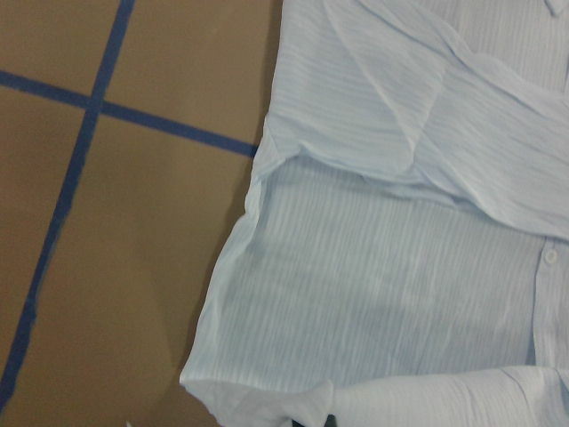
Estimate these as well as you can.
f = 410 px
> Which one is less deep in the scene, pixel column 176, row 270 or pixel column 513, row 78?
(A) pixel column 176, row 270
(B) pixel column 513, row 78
A
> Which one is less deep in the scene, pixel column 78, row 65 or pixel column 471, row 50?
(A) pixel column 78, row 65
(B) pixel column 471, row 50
A
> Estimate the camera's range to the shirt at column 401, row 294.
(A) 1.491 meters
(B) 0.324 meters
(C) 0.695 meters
B
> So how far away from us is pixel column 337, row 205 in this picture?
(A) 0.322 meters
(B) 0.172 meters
A
